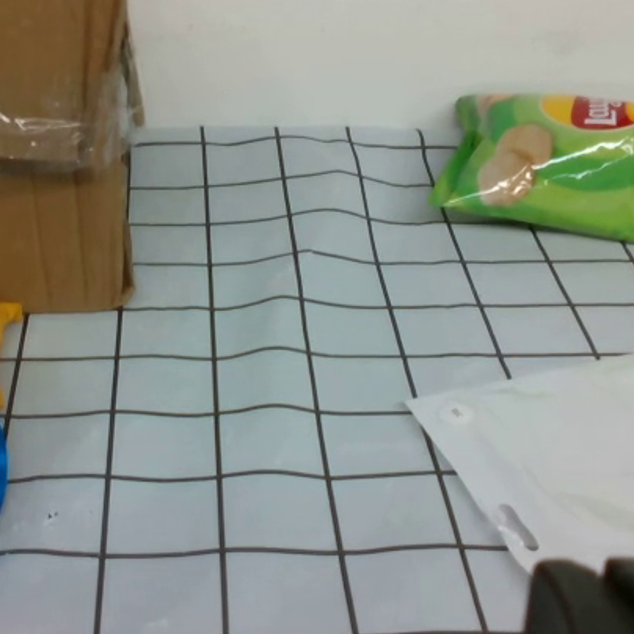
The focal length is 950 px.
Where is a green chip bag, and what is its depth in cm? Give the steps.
Location: (587, 165)
Edge pixels: (577, 233), (580, 96)
Span in the image = √((580 - 577)² + (233 - 96)²) = 137 px
Real span ≈ 7.8 cm
Distance = focal length × real span / span in the image = 950 × 7.8 / 137 = 54.1 cm
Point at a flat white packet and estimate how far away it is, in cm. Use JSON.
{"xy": [597, 463], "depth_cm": 44.1}
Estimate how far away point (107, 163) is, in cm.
42.9
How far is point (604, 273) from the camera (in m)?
0.553
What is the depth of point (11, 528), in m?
0.393
